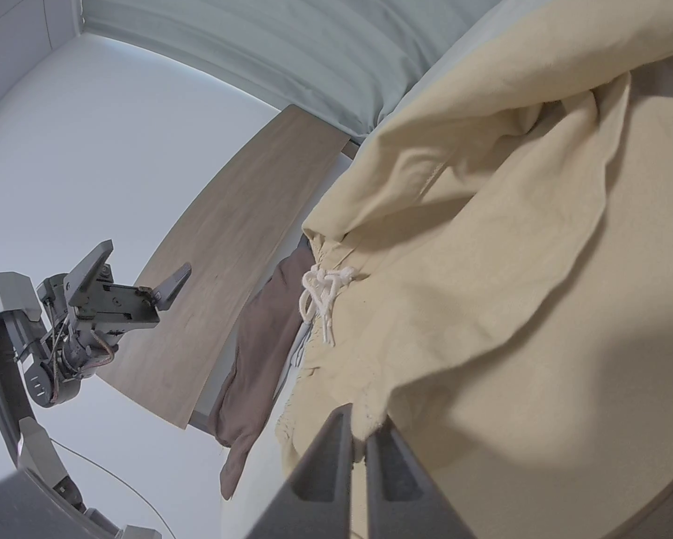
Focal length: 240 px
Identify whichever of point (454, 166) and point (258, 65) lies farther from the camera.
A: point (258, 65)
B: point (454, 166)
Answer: A
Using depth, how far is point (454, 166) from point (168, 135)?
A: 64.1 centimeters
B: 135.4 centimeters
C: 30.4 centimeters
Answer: B
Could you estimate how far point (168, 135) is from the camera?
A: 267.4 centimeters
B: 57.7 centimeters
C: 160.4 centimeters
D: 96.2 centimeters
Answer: D
